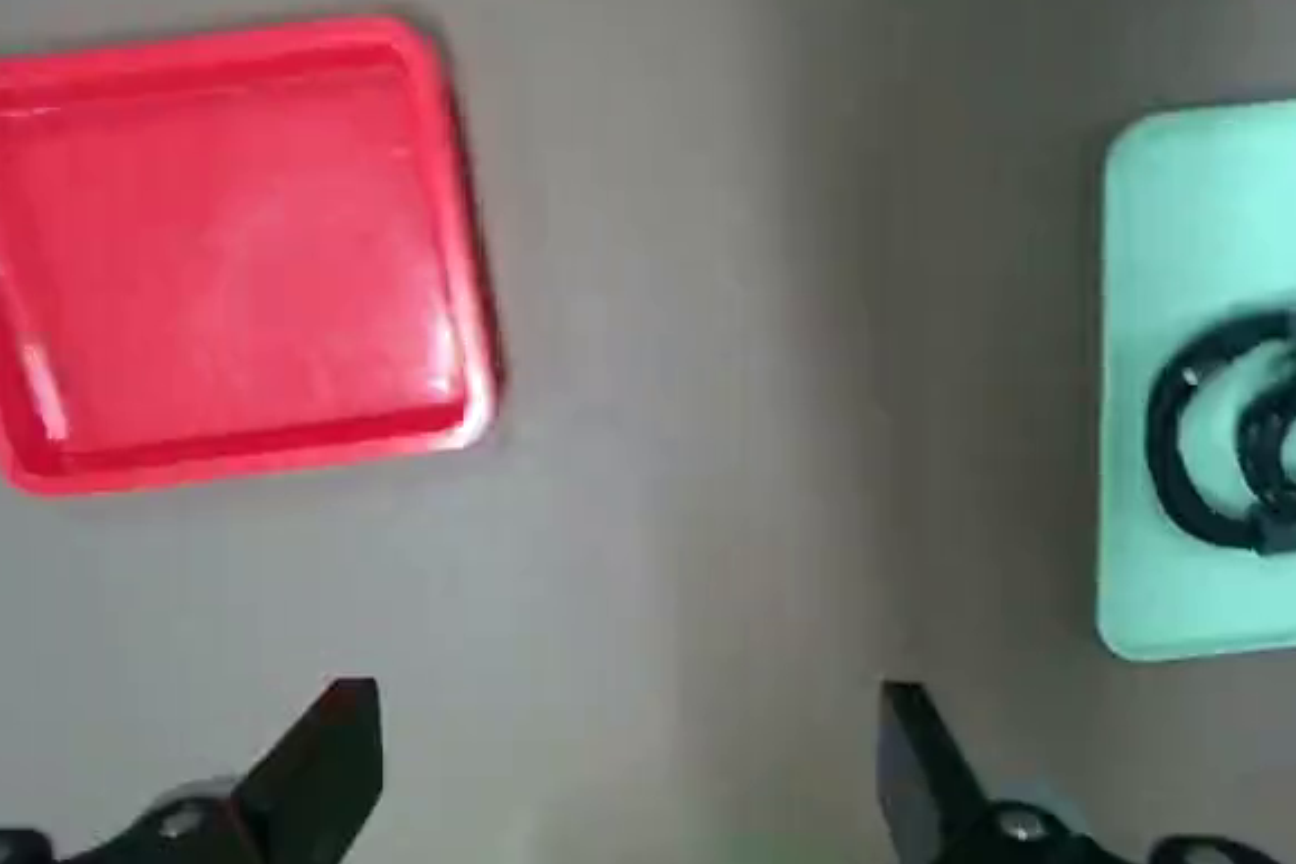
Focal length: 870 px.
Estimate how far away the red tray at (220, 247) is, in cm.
52.8
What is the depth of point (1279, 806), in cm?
66.4
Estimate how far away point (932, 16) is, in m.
0.523
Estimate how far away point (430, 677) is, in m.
0.630
